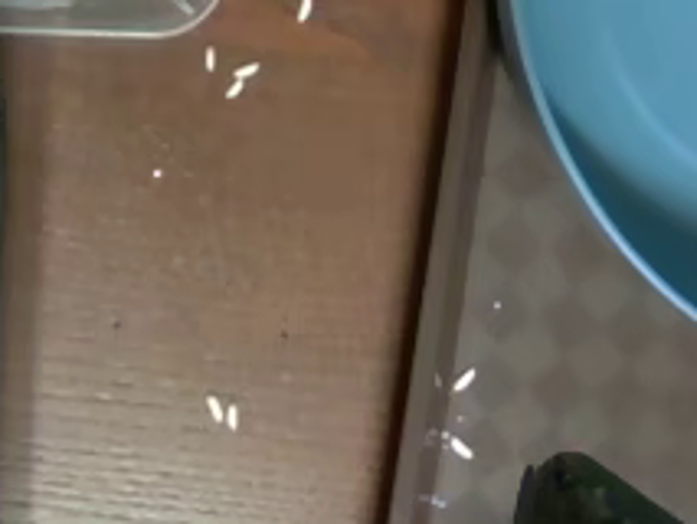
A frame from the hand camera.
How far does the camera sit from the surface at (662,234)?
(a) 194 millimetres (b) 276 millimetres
(b)
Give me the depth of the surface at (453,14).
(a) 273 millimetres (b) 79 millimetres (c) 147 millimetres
(a)
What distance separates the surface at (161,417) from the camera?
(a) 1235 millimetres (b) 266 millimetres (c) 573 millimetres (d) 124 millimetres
(b)
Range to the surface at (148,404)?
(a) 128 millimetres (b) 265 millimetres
(b)
